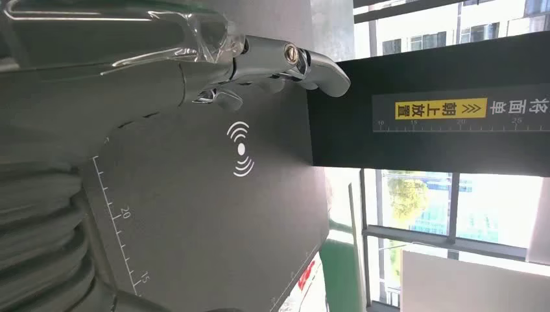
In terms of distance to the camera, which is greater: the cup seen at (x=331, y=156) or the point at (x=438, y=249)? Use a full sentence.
The camera can't see the cup from here.
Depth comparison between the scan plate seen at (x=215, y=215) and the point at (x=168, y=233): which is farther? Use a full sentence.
Of the scan plate seen at (x=215, y=215) and the point at (x=168, y=233), the one with the larger depth is the scan plate seen at (x=215, y=215).
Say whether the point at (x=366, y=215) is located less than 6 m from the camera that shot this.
yes
